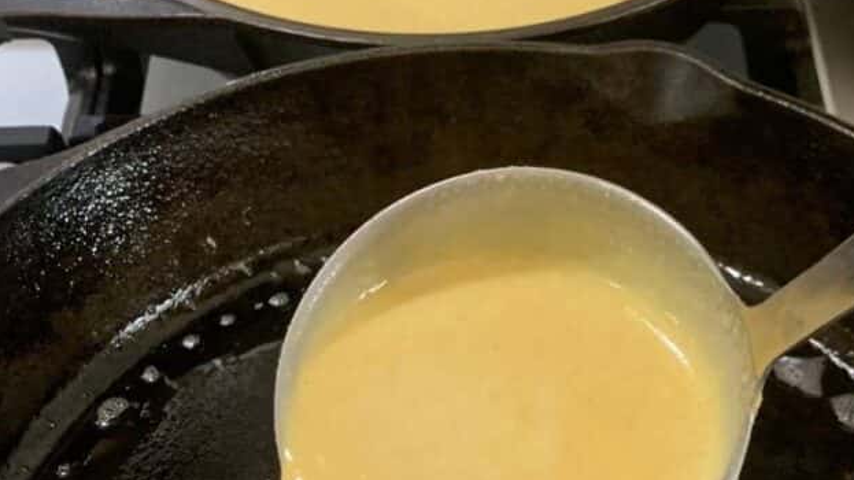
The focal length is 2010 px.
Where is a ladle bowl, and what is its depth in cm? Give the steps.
Pixel: (544, 237)
Edge pixels: (355, 233), (746, 335)
Size in the image = sqrt((746 - 355)**2 + (335 - 233)**2) = 404 px
True size ~ 8.0 cm
Depth = focal length * true size / size in the image = 2010 * 8.0 / 404 = 39.8 cm
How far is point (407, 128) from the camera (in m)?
0.47
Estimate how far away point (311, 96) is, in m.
0.46
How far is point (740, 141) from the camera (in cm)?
46.0
